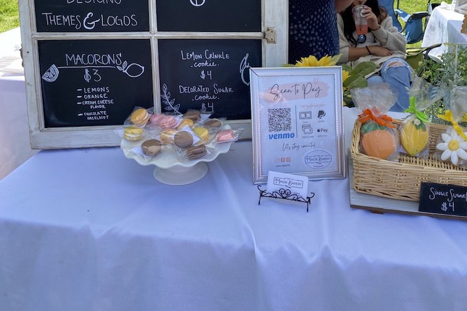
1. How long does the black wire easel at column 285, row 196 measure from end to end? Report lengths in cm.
11.9 cm
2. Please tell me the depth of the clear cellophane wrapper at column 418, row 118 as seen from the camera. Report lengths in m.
1.583 m
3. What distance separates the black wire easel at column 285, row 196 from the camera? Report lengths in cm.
153.1 cm
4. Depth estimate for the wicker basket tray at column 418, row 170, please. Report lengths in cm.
146.7 cm
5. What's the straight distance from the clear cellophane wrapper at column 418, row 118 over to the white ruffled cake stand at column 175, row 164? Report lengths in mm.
583 mm
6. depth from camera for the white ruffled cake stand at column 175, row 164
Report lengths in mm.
1519 mm
